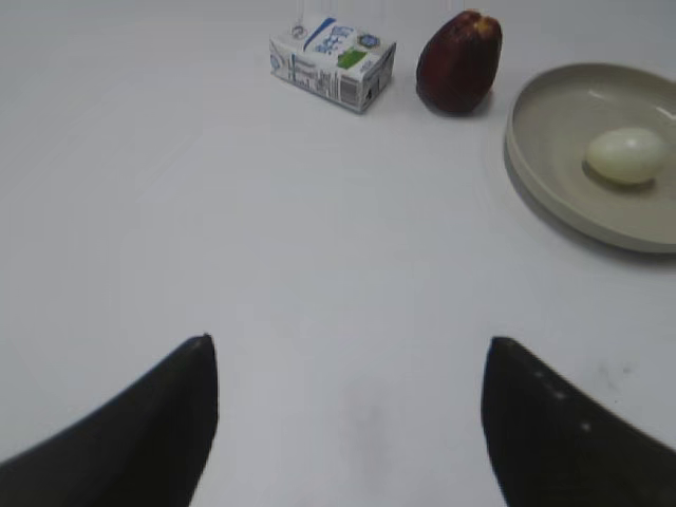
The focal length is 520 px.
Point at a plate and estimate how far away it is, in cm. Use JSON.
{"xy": [571, 105], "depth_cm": 51.3}
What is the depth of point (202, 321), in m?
0.370
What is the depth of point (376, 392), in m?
0.347
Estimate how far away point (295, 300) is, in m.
0.382
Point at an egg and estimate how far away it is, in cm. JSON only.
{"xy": [627, 155], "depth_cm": 43.0}
